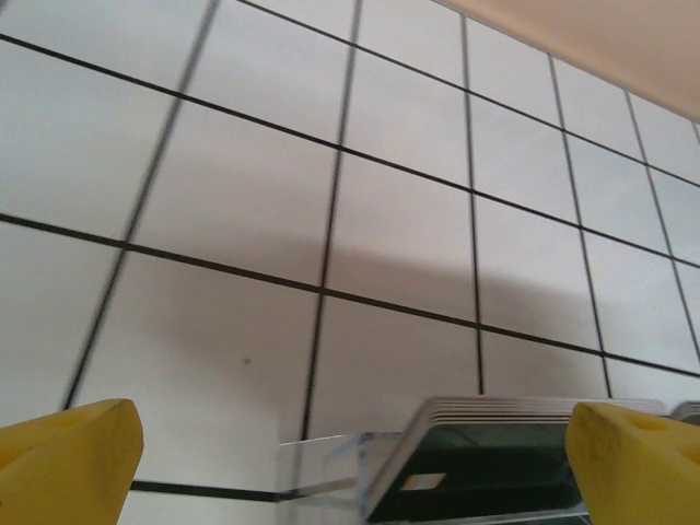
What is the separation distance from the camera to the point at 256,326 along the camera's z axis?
0.214m

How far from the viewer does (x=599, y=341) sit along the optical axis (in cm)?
29.4

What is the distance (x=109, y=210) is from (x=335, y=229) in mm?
117

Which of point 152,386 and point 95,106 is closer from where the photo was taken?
point 152,386

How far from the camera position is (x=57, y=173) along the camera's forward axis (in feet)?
0.683

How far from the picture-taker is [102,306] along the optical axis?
0.192m

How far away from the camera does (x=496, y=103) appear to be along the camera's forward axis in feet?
1.179

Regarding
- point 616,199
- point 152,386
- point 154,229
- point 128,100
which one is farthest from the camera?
point 616,199

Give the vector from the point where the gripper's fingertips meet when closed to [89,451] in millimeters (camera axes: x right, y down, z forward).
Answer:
(-47, -1, -18)

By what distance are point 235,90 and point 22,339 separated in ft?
0.584

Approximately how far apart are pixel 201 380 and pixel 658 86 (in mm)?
557

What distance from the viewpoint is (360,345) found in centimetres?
23.0

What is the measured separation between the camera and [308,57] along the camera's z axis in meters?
0.301

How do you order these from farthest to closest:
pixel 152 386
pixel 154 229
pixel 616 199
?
pixel 616 199
pixel 154 229
pixel 152 386

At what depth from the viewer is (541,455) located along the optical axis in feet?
0.411

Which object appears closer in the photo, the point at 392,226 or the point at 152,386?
the point at 152,386

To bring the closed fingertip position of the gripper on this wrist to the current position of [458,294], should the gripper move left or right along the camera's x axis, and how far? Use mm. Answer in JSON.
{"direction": "right", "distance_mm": 67}

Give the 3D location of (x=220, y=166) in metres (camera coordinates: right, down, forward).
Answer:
(-0.071, -0.055, 0.242)

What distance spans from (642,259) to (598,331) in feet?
0.317

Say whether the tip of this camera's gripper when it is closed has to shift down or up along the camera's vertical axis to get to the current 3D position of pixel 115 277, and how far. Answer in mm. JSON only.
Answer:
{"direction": "up", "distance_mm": 29}

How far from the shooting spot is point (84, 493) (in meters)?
0.075

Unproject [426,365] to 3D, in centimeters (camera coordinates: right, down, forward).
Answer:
(4.3, 5.6, 23.8)

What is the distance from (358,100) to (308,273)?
0.140 metres

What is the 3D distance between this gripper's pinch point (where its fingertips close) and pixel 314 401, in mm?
121

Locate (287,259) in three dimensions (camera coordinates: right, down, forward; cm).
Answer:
(-3.3, -0.3, 23.4)

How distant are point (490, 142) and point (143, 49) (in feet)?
0.813
